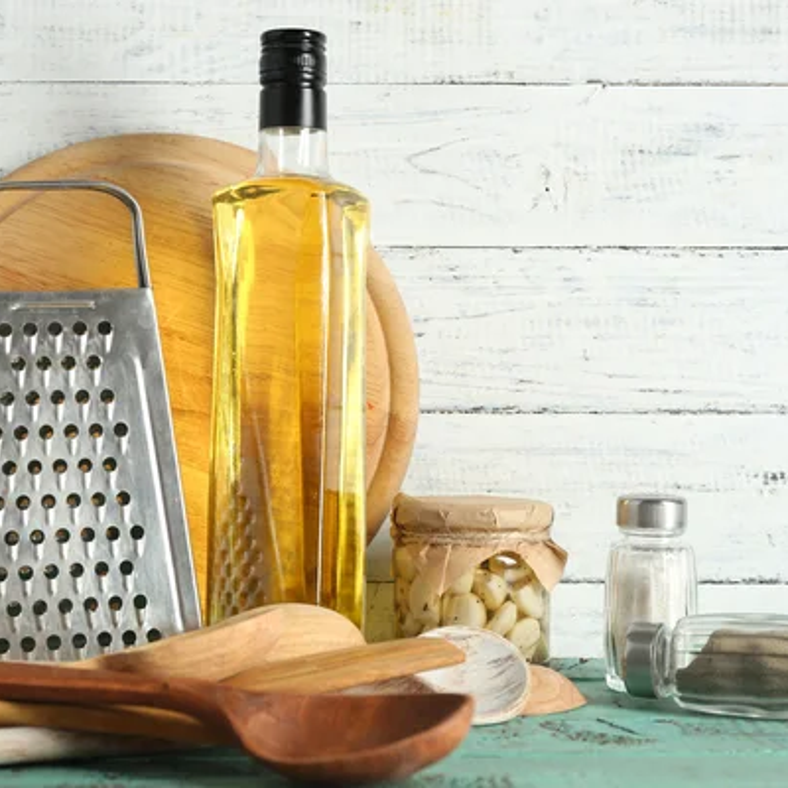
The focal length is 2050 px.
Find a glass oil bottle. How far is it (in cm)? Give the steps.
Pixel: (290, 361)
Opposite edges: (284, 597), (290, 30)
Apparent size = √((290 − 284)² + (597 − 30)²) = 567 px
Real size ≈ 28.1 cm
Distance = focal length × real size / apparent size = 2050 × 28.1 / 567 = 101.6 cm
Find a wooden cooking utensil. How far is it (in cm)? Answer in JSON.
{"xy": [221, 708], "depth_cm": 81.0}
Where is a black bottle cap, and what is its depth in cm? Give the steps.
Pixel: (292, 77)
Opposite edges: (290, 28), (292, 125)
Apparent size = √((292 − 290)² + (125 − 28)²) = 97 px
Real size ≈ 4.7 cm
Distance = focal length × real size / apparent size = 2050 × 4.7 / 97 = 99.3 cm
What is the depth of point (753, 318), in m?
1.139
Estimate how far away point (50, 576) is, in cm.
94.1
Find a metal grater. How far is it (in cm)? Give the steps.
Pixel: (54, 473)
Opposite edges: (46, 658), (62, 182)
Apparent size = √((62 − 46)² + (658 − 182)²) = 476 px
Real size ≈ 22.1 cm
Distance = focal length × real size / apparent size = 2050 × 22.1 / 476 = 95.2 cm
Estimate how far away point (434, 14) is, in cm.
113.5
